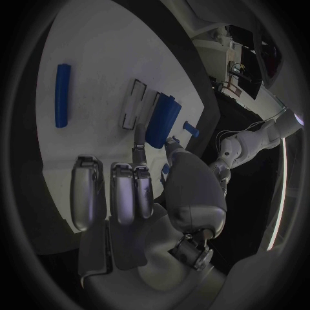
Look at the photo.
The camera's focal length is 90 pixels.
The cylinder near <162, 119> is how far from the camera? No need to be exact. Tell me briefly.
About 4 in from the camera.
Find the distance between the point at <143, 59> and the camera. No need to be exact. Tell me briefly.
Depth: 4 in.
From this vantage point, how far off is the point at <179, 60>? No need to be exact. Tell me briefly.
Depth: 5 in.
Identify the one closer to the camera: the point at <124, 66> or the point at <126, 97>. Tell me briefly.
It looks like the point at <124, 66> is nearer.
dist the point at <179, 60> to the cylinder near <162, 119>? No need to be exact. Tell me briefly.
4 in or so.
